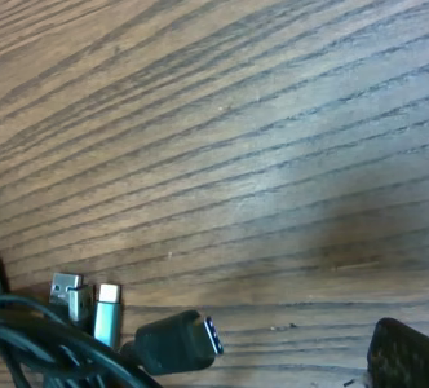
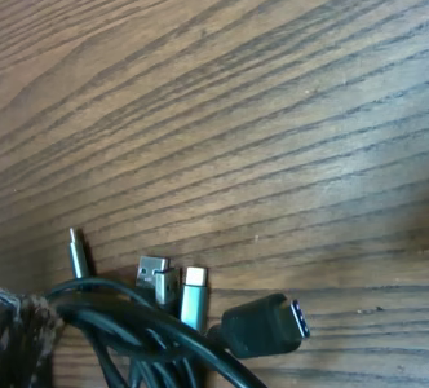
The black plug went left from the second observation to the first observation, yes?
Yes.
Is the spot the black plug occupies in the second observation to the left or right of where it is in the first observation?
Right.
